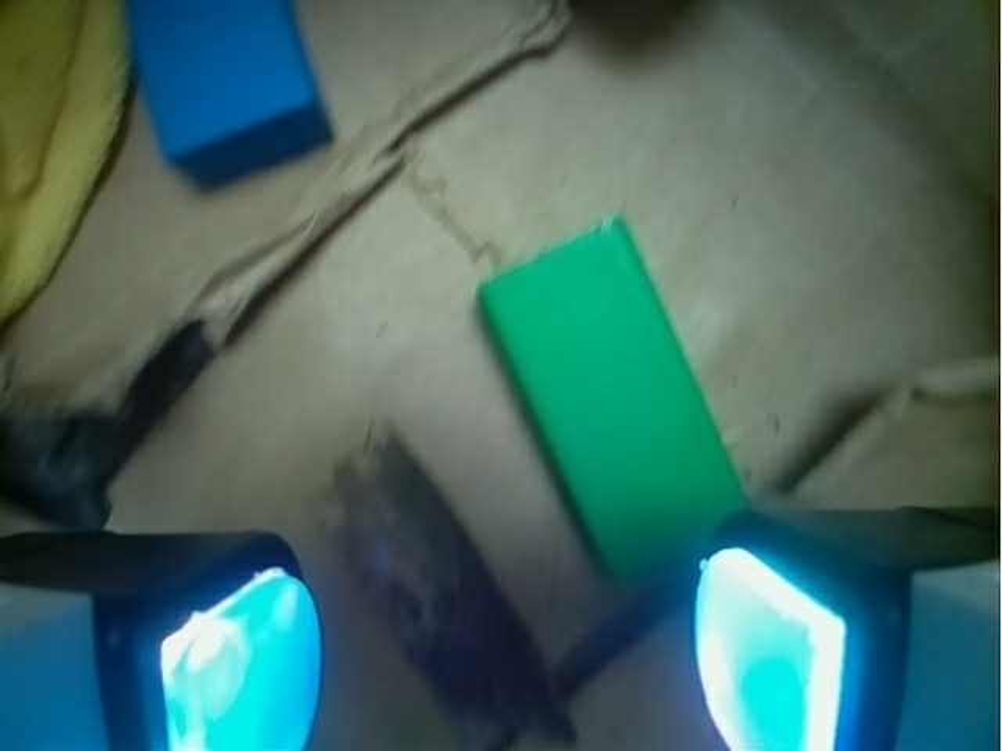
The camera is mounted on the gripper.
* **the green block at (580, 324) major axis length:** 61 millimetres
* **the green block at (580, 324) width, estimated:** 30 millimetres
* **the yellow cloth at (64, 47) depth estimate:** 88 millimetres
